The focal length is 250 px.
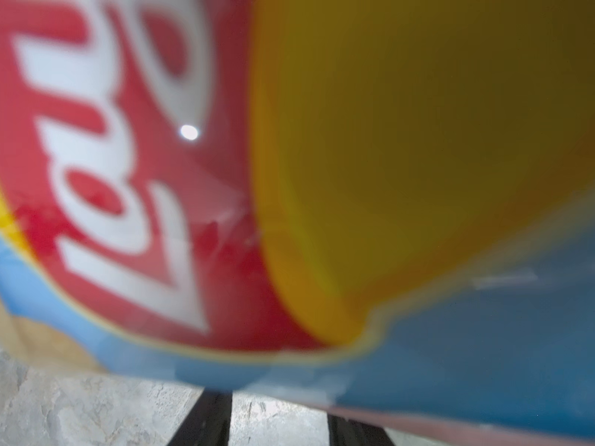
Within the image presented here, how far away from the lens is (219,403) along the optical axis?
66mm

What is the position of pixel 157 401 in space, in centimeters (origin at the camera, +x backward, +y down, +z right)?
(-16.2, 11.7, -9.8)

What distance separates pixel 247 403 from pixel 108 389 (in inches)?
4.46

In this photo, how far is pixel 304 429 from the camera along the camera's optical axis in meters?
0.14

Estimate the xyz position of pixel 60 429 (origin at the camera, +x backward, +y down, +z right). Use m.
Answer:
(-0.177, 0.153, -0.189)

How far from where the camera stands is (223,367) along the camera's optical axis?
12.5 centimetres

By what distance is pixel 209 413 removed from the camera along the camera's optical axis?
0.06 metres

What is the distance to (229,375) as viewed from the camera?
0.08m

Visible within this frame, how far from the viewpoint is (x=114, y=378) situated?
0.17 m

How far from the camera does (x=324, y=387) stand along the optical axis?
97 mm

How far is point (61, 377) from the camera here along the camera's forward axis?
182 mm
